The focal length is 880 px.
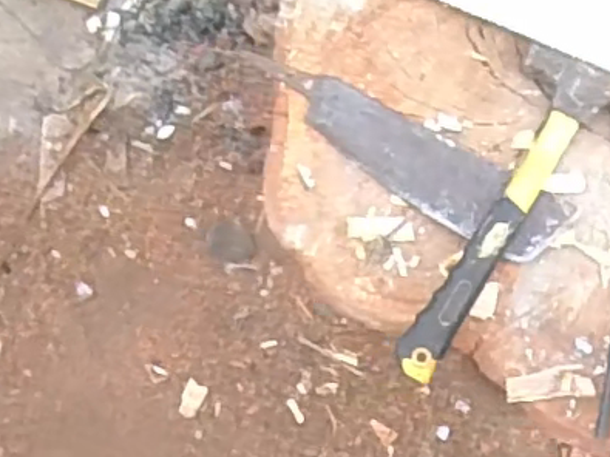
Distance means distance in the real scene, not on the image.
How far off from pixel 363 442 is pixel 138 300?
1.250ft

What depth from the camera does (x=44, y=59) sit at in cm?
136.4

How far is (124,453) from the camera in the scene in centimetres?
132.0

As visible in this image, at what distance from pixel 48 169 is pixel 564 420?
92.9 cm

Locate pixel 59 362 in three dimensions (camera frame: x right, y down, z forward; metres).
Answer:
(-0.350, 0.194, 1.336)

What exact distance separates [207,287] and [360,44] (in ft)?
2.202

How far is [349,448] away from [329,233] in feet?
2.074

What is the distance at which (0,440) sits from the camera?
1.387 meters

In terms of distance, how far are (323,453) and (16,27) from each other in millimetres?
775

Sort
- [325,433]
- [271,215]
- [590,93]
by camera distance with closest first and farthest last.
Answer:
[590,93]
[271,215]
[325,433]

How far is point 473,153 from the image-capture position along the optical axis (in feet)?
2.144

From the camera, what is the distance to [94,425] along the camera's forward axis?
1.326m

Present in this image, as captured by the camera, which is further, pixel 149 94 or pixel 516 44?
pixel 149 94

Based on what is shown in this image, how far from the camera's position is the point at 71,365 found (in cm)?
133.0

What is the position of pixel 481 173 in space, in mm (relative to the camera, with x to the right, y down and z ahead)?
(131, -41, 647)

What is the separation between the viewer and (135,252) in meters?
1.317

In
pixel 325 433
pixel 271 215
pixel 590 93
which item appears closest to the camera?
pixel 590 93

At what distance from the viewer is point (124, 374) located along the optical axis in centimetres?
129.9

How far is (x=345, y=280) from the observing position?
2.241 feet

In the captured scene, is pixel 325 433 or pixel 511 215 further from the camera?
pixel 325 433

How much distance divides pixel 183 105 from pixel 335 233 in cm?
68.8

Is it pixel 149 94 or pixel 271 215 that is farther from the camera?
pixel 149 94

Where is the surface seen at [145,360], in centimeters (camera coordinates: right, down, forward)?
(-22.1, 18.7, 129.2)
